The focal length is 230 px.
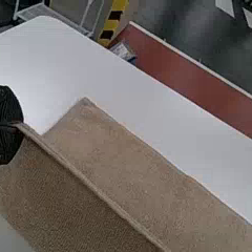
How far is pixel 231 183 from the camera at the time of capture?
415mm

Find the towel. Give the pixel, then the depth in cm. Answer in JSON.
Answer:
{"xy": [113, 162], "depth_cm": 31.6}

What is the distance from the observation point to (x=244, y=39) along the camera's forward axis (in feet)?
15.79

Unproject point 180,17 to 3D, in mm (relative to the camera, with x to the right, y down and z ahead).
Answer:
(895, -1827, 3917)

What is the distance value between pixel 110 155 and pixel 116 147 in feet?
0.06

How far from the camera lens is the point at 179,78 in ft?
8.09

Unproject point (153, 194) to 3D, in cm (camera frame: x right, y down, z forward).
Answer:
(3.7, 9.3, 31.4)

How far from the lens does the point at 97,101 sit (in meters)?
0.38

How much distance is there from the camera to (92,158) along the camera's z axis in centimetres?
30.4

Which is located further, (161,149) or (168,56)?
(168,56)

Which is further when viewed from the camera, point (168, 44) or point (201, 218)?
point (168, 44)

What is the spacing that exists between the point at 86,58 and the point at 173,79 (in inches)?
81.10

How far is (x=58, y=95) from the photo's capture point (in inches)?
13.86

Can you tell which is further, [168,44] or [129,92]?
[168,44]

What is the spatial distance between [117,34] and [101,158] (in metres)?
2.21

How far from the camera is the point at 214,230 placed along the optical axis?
32.3 cm

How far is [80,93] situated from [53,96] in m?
0.05

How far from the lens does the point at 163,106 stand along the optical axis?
463 millimetres
